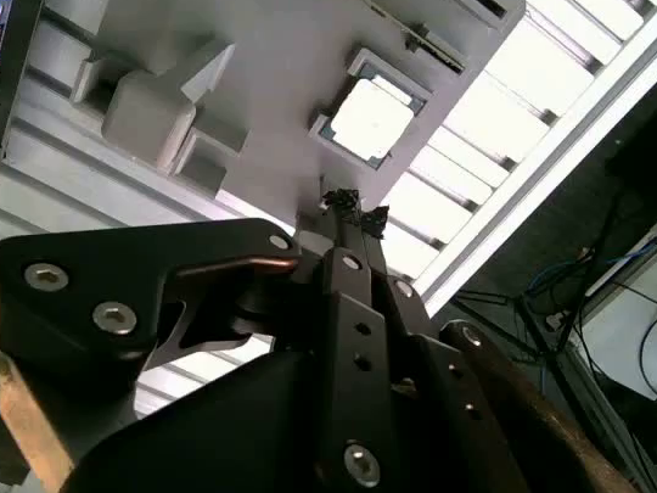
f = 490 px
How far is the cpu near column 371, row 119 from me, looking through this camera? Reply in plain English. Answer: It's about 315 mm away.
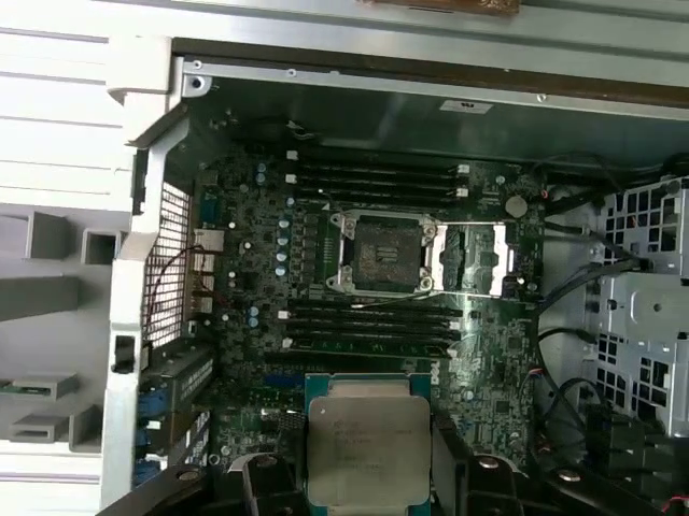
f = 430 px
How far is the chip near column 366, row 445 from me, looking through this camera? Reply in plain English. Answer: It's about 148 mm away.
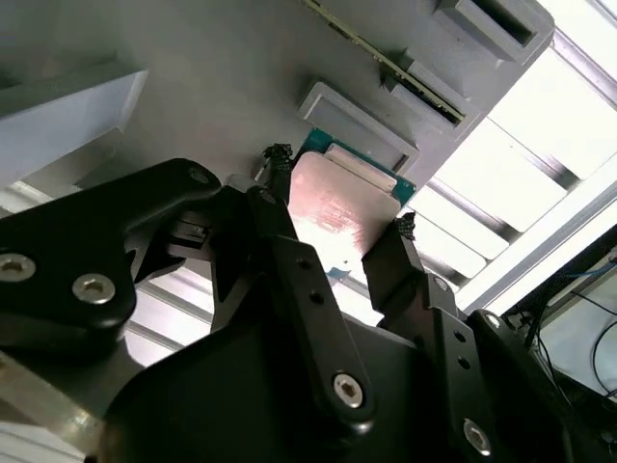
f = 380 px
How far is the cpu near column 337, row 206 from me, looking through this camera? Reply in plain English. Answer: It's about 141 mm away.
